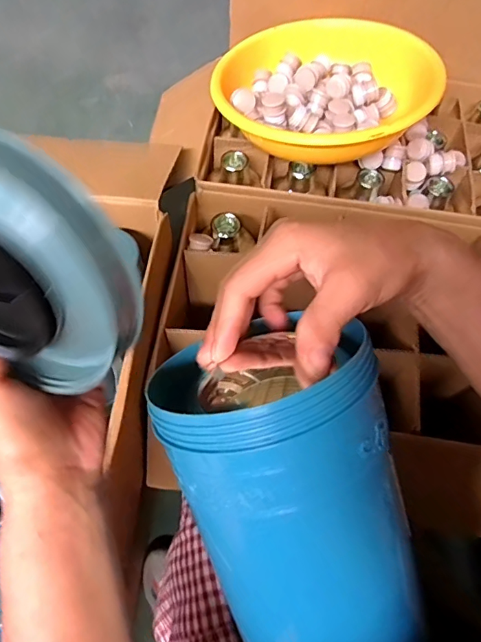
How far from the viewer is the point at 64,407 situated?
25.6cm

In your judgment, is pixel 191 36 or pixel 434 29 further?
pixel 191 36

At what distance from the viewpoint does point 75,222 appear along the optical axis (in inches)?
6.99

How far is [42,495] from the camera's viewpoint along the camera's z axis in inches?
8.97

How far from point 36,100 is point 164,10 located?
0.600 m

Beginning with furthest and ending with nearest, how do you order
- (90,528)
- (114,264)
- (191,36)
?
(191,36), (90,528), (114,264)

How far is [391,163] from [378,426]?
66.1cm

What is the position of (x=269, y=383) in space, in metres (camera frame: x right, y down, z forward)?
(0.017, 0.036, 0.267)

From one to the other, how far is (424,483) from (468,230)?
395 millimetres

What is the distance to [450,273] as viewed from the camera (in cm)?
26.1

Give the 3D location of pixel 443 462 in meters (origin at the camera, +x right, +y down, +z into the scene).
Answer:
(0.256, 0.179, 0.579)

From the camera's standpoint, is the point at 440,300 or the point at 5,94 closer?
the point at 440,300

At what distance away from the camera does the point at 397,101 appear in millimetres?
801

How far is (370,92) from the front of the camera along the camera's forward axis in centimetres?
75.4

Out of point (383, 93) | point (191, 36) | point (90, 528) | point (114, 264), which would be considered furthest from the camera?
point (191, 36)

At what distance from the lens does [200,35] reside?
4.724 feet

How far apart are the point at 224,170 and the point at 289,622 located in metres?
0.671

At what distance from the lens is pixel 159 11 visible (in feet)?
5.028

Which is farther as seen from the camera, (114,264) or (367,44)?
(367,44)

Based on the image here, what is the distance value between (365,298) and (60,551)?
20.0cm

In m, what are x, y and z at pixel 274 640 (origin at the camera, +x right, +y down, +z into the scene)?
(0.020, 0.188, 0.270)

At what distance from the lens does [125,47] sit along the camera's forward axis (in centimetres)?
151.7

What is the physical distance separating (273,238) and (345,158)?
0.576 meters
